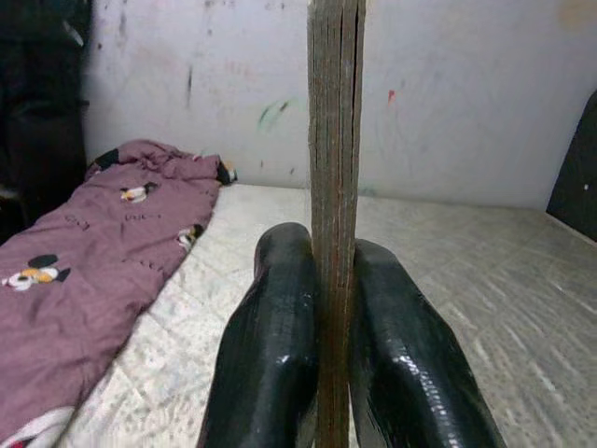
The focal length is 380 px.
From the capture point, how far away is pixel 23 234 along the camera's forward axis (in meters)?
0.926

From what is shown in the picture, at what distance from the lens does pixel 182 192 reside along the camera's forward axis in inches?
47.55

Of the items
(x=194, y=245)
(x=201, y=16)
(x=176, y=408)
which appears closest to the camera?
(x=176, y=408)

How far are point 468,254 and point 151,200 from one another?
95.1 cm

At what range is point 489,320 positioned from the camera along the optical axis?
2.648 ft

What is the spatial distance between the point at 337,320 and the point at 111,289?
2.493ft

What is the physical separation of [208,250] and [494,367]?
2.246 feet

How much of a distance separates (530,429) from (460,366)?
25.94 inches

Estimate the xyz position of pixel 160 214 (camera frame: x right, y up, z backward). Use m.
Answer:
(-0.395, 0.027, -1.060)

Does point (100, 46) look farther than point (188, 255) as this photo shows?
Yes

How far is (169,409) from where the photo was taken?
1.778 ft

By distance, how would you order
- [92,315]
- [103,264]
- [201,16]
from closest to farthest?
1. [92,315]
2. [103,264]
3. [201,16]

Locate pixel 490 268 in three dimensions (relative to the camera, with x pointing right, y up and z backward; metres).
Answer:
(0.516, -0.122, -1.031)

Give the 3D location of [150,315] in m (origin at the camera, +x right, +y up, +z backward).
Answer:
(-0.291, -0.176, -0.729)

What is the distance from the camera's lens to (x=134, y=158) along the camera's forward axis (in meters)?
1.347

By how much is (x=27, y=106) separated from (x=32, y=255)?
17.44 inches

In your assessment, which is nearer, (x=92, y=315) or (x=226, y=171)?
(x=92, y=315)

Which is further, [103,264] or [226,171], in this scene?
[226,171]

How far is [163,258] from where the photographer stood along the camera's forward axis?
86.9 cm

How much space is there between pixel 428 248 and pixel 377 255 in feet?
3.554

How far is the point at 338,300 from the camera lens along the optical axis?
0.271ft

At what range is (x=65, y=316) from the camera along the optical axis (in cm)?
66.0

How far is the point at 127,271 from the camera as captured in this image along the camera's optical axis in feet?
2.608
